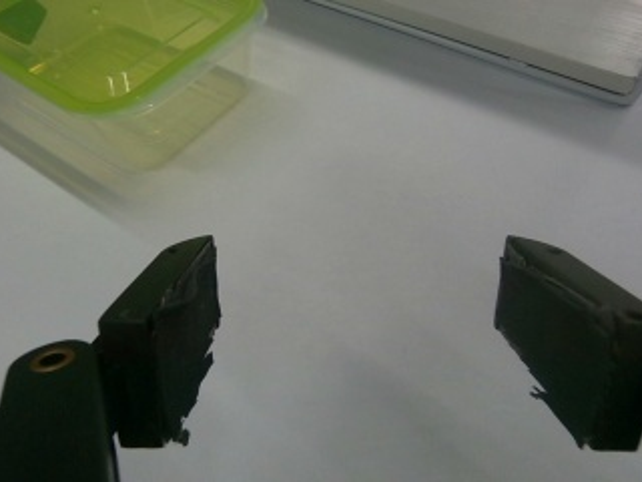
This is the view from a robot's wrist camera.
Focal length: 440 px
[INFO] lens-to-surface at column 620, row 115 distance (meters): 0.218
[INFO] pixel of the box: column 97, row 61
